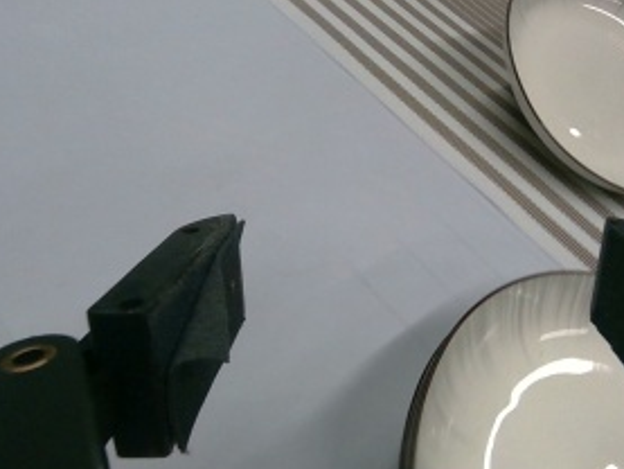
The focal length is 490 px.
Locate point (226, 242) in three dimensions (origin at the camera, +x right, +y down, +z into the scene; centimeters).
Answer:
(-1.5, 0.1, 9.1)

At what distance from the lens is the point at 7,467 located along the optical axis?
0.053 meters

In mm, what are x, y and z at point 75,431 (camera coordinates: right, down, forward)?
(-25, 21, 57)

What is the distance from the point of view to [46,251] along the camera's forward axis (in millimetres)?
220

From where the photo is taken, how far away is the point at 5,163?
23.7cm

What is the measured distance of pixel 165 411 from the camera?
2.89 inches

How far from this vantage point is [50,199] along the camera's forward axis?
239 mm

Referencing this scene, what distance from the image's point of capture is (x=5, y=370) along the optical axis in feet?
0.219

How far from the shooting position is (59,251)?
0.224 m

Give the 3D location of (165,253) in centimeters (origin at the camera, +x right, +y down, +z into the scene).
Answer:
(-2.4, 0.3, 8.5)

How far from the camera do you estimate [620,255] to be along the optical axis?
0.087m

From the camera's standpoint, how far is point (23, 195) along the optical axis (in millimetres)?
232
